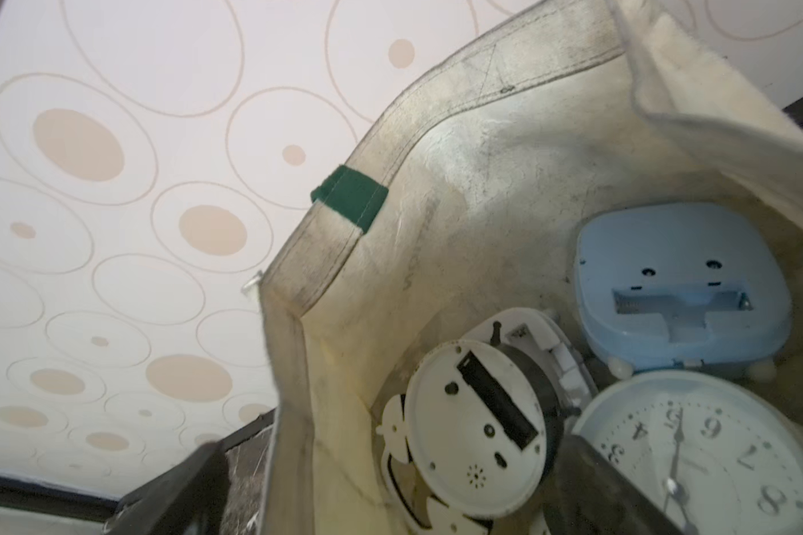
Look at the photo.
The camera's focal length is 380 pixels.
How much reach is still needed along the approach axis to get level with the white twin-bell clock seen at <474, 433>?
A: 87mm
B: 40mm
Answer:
A
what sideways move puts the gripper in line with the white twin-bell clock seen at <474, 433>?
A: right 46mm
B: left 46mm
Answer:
A
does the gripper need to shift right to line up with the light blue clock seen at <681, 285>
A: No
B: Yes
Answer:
B
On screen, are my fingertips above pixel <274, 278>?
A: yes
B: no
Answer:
B
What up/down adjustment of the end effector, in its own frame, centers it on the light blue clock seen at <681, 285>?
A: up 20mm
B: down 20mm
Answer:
B
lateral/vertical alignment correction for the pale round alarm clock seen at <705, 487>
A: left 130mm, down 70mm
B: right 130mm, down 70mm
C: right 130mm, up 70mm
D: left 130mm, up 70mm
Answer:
B
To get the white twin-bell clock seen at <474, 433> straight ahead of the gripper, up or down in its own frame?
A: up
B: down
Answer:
B
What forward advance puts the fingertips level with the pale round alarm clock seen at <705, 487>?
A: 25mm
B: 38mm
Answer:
B
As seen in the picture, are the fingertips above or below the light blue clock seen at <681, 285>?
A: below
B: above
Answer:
A
